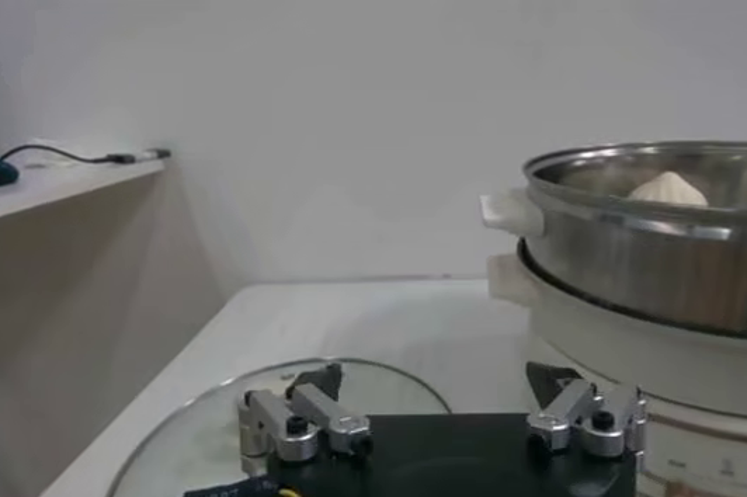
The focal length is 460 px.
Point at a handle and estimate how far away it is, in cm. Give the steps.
Pixel: (511, 214)
Endpoints: (482, 212), (542, 212)
Apparent span = 542 − 482 = 60 px
Real span ≈ 4.6 cm
Depth = focal length × real span / apparent span = 460 × 4.6 / 60 = 35.3 cm
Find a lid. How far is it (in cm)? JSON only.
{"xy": [184, 459], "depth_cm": 39.8}
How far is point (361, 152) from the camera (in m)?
0.68
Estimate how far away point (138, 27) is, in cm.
63.8
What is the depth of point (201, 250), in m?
0.75
